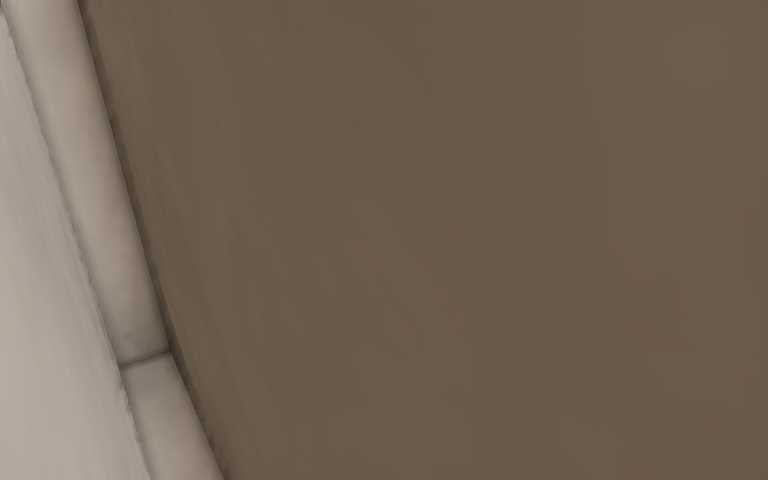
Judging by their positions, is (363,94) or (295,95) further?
(295,95)

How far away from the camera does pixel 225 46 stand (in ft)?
1.942

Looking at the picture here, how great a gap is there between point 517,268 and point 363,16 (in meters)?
0.164

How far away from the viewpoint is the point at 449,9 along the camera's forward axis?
10.58 inches

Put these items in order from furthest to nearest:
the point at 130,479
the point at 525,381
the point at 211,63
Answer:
the point at 130,479
the point at 211,63
the point at 525,381

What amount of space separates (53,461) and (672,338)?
243 mm

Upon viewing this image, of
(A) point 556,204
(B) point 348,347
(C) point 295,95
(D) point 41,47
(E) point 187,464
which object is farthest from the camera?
(E) point 187,464

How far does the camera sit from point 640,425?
0.235 meters

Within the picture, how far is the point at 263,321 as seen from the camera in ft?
2.562

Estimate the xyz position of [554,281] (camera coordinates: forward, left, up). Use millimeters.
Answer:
(257, -71, -17)

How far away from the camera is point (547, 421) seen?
0.289 metres

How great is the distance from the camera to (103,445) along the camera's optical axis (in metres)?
0.530

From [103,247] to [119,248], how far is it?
53 millimetres

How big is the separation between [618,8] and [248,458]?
1253 mm

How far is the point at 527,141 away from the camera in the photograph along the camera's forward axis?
0.248 metres

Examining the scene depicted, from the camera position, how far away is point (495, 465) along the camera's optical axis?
34.5 cm

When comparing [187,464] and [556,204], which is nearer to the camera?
[556,204]

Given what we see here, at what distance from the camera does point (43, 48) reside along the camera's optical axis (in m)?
1.867

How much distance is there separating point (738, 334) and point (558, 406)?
0.347 feet

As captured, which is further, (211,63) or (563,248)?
(211,63)

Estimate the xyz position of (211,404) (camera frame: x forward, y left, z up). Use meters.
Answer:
(1.641, 0.457, -0.436)

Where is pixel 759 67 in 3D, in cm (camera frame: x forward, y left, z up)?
(16.0, -9.7, 4.5)

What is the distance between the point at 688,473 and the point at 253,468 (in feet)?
3.799
